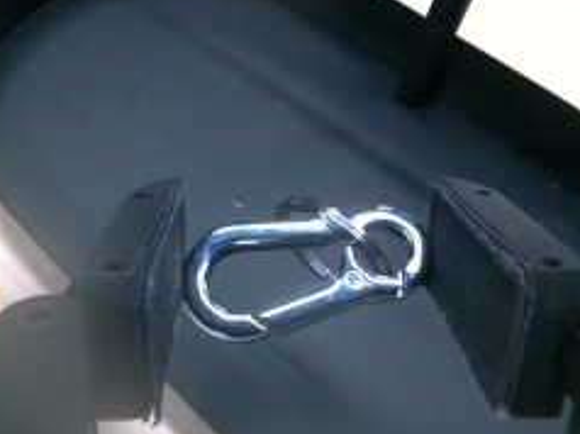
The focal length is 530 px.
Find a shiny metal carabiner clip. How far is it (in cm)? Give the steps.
Position in the image: (357, 288)
Edge pixels: (185, 292), (428, 250)
Size in pixels = √((428 − 185)² + (292 − 250)²) = 247 px
True size ≈ 4.4 cm
Distance = focal length × true size ÷ size in pixels = 530 × 4.4 ÷ 247 = 9.4 cm
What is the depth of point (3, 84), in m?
0.21
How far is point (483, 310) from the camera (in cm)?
8.1
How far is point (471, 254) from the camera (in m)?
0.08
